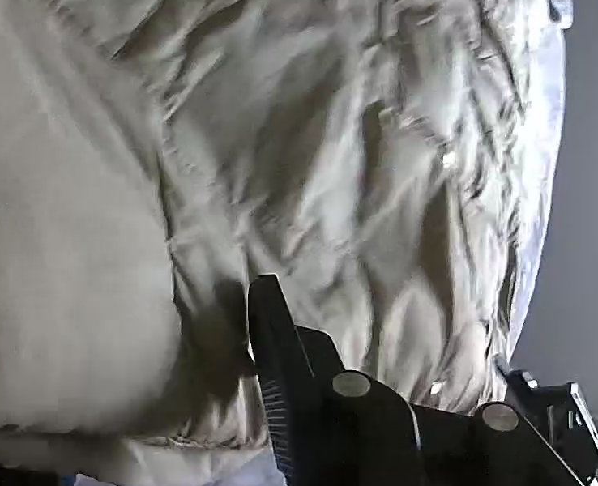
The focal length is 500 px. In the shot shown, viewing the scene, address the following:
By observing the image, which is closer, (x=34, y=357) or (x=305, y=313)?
(x=34, y=357)

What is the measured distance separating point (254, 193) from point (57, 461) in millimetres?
97

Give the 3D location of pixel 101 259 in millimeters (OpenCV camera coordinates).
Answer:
(-42, 4, 101)

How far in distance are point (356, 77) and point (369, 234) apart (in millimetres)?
62

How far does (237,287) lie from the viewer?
13.7cm

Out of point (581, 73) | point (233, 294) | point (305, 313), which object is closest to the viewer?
point (233, 294)

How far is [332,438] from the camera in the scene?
0.080 metres

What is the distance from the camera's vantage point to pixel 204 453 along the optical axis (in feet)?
0.385

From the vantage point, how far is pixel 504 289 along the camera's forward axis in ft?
1.560

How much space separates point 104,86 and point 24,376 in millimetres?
73

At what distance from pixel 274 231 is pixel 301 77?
0.055 m

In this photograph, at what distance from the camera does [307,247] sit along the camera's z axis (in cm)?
16.9

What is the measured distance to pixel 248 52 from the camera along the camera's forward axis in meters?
0.150

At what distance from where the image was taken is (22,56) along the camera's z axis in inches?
3.54

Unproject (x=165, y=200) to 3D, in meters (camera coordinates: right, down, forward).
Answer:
(-0.034, -0.011, 0.125)

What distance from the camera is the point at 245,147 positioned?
14.9 centimetres

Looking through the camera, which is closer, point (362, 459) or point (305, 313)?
point (362, 459)

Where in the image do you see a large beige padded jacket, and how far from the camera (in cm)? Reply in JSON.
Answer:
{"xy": [31, 60], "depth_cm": 9.2}
